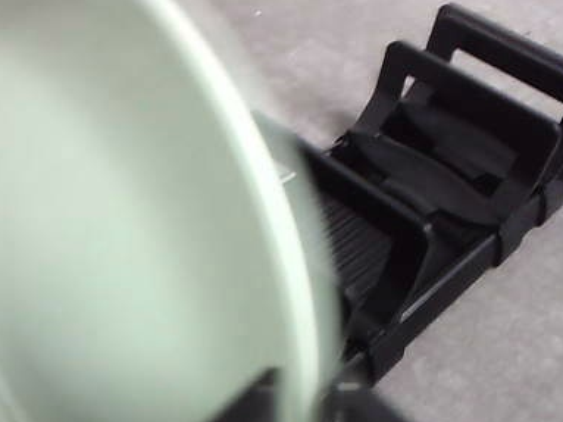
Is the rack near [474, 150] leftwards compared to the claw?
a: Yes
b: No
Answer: b
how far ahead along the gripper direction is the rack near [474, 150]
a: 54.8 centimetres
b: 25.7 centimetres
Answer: b
